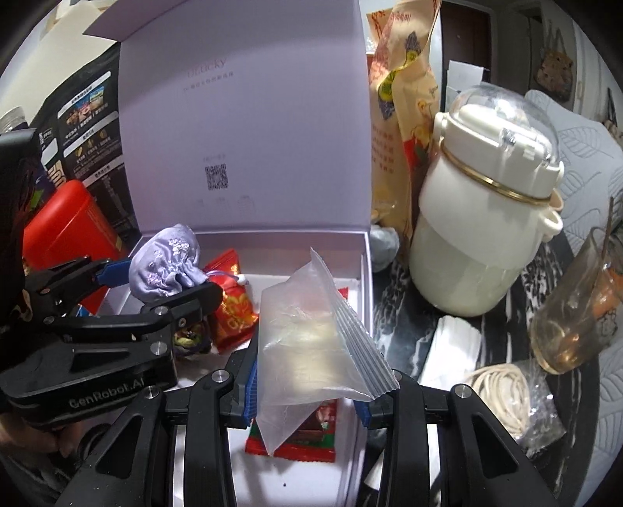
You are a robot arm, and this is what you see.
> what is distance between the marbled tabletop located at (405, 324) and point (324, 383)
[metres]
~0.122 m
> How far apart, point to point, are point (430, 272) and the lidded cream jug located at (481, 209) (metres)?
~0.068 m
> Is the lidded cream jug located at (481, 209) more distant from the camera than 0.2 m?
No
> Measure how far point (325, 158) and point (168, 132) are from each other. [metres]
~0.131 m
